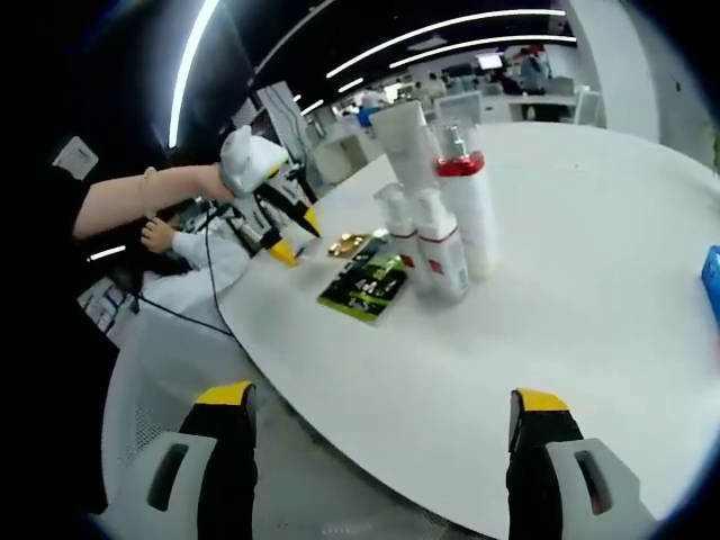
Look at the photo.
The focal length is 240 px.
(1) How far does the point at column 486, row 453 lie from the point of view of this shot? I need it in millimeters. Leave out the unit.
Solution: 121
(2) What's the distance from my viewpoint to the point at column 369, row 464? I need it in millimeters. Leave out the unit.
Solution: 146
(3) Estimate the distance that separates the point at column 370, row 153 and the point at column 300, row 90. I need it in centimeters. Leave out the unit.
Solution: 288.3
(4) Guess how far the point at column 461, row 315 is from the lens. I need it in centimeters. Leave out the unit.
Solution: 22.0
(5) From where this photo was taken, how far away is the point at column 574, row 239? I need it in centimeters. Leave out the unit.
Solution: 21.8
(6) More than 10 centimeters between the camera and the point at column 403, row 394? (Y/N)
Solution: Y.
